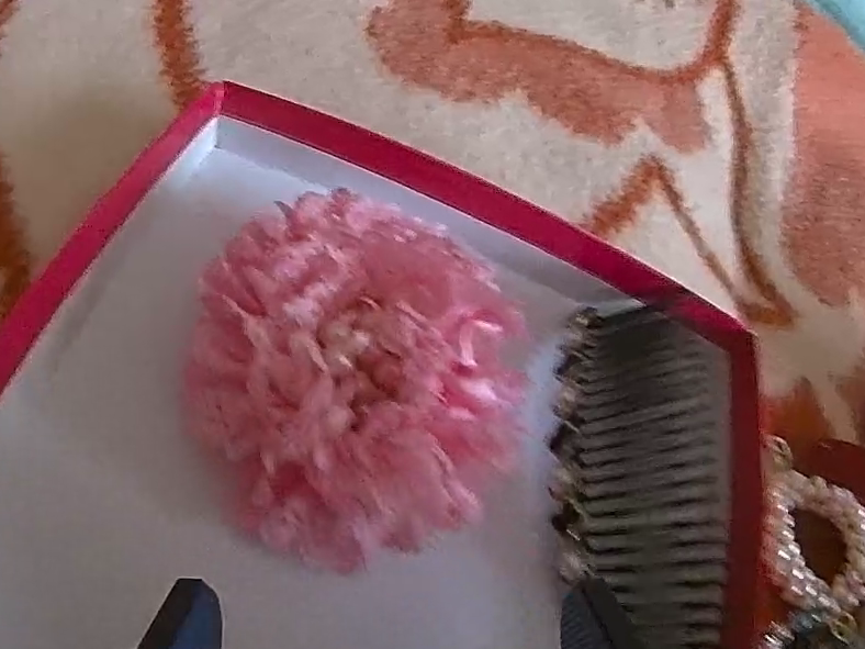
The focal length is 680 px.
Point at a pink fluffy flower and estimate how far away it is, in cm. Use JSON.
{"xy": [350, 379], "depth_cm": 15.7}
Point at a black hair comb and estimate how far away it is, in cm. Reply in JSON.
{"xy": [641, 466], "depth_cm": 18.5}
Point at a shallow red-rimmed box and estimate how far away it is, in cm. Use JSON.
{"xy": [4, 355], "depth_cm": 14.4}
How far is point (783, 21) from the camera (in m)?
0.325
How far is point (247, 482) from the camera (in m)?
0.166
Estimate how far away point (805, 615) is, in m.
0.215
